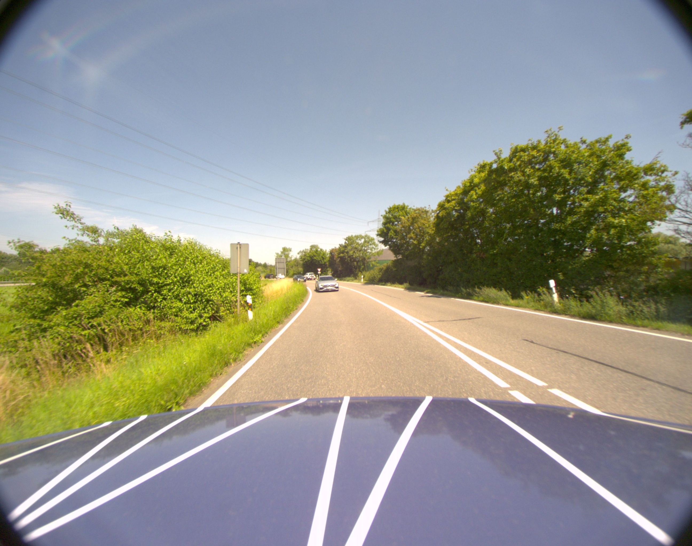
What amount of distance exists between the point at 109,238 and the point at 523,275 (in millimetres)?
16018

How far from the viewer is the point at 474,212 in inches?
505

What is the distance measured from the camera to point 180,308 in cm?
717

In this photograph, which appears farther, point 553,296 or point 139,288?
point 553,296

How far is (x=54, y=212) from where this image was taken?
6175 millimetres

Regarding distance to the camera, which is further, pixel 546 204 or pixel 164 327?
pixel 546 204

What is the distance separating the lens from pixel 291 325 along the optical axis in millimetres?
8158

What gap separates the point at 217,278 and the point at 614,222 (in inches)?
561

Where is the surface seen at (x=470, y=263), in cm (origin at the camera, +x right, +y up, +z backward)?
(765, 76, -1516)

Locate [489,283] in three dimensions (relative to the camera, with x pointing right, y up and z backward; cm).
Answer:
(776, -44, -1324)

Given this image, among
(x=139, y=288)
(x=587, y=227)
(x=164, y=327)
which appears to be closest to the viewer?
(x=139, y=288)

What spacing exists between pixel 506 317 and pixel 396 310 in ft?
12.8

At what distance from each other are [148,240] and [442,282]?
17558 millimetres

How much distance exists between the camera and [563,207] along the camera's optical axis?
926 centimetres

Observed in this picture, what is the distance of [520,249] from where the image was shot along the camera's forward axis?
10891 mm

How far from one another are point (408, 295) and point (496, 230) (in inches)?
247

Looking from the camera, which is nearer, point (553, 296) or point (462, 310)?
point (553, 296)

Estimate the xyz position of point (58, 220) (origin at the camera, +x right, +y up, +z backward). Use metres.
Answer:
(-7.34, 1.39, -6.18)

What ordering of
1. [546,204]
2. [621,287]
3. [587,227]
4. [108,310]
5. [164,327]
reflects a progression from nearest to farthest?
[108,310], [164,327], [621,287], [587,227], [546,204]

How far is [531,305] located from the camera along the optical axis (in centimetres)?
889

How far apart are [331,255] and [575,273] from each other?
45.4 meters

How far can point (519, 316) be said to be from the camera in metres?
8.03

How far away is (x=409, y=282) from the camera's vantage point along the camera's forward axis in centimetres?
2456
